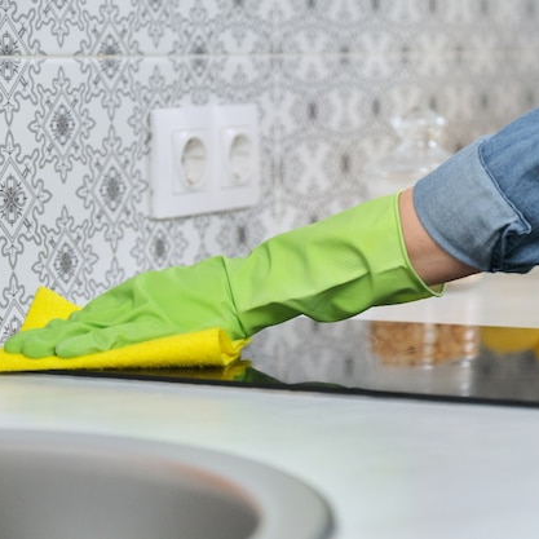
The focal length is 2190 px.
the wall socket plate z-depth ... 2.0 m.
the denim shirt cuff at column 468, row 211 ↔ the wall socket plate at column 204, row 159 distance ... 0.6 m.
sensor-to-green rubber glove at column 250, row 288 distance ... 1.6 m.
